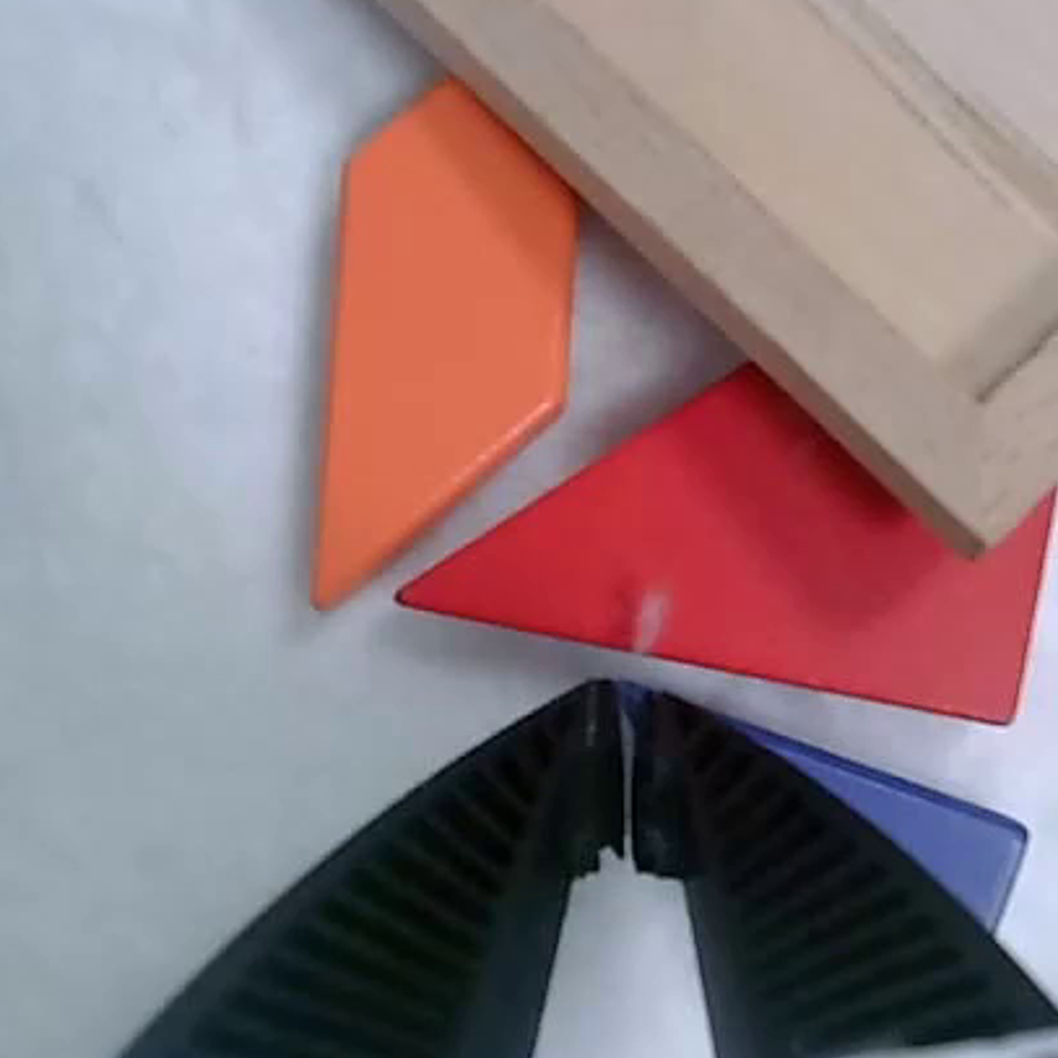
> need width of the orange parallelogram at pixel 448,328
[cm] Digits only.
3
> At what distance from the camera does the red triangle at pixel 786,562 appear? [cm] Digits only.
14
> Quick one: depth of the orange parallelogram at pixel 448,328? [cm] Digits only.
14
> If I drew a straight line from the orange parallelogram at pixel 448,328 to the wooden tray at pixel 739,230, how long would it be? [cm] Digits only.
4
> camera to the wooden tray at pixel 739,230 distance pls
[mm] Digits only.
129
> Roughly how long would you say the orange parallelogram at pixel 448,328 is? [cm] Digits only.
5
